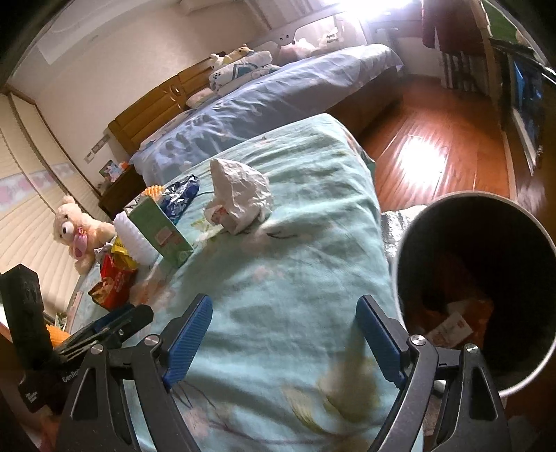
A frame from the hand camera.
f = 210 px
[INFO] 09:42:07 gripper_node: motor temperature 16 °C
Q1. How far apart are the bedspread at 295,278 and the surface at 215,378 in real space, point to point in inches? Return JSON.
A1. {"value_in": 3.7}

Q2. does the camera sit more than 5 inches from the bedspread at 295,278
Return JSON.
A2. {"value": true}

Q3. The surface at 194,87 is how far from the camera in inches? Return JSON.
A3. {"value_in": 78.2}

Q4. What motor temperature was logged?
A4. The logged motor temperature was 16 °C.

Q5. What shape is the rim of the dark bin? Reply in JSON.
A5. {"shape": "round"}

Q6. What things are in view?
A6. A bed, a cloth-covered table with wrappers and crumpled items on it, a plush toy, a dark bin and a black gripper are in view.

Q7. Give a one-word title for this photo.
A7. Bedroom

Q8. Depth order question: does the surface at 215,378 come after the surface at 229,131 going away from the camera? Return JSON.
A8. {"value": false}

